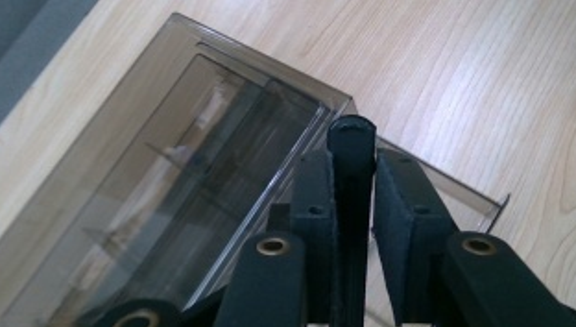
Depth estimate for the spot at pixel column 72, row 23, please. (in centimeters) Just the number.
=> 129.5
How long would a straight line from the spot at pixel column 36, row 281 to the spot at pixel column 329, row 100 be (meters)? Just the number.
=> 0.222
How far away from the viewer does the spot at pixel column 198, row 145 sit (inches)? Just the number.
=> 12.5
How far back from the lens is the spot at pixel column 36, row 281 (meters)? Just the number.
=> 0.266
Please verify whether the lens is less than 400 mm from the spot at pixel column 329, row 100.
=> Yes
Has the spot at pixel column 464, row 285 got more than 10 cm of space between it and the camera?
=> No
